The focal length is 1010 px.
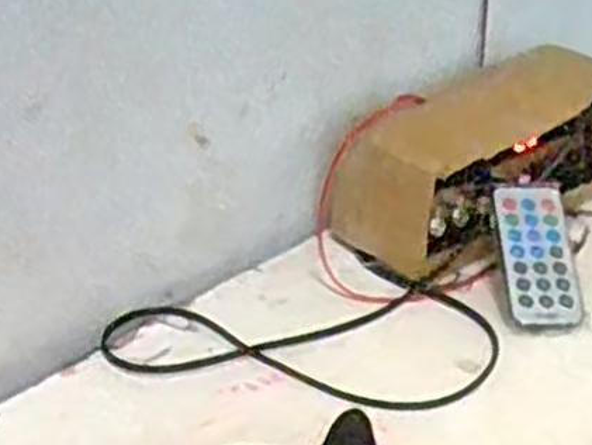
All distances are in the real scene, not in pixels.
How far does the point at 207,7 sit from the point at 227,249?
0.136 m

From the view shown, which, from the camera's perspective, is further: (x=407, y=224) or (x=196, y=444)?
(x=407, y=224)

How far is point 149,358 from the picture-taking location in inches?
20.32

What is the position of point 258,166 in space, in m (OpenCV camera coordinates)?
(-0.021, -0.031, 0.564)

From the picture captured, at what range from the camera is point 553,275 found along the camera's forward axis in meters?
0.548

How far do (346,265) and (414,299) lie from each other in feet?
0.173

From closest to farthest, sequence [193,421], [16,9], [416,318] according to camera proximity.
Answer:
[16,9] < [193,421] < [416,318]

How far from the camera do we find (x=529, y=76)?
0.617 metres

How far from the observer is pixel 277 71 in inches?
21.64

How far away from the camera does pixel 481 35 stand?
2.193 feet

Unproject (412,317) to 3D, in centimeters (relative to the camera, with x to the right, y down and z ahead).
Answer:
(6.3, 5.1, 54.3)

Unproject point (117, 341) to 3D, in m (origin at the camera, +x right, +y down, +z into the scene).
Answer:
(-0.094, 0.062, 0.522)

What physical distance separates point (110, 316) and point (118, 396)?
2.13 inches

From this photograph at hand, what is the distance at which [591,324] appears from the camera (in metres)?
0.538

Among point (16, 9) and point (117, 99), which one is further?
point (117, 99)

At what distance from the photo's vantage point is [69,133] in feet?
1.568

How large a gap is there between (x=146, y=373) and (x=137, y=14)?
6.98 inches

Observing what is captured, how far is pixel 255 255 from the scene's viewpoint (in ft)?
1.907

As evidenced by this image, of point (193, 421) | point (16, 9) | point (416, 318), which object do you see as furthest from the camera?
point (416, 318)

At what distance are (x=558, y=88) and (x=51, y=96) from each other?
1.023ft

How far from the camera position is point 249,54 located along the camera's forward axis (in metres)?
0.535

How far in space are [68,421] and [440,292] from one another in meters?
0.216

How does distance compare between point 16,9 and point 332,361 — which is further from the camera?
point 332,361
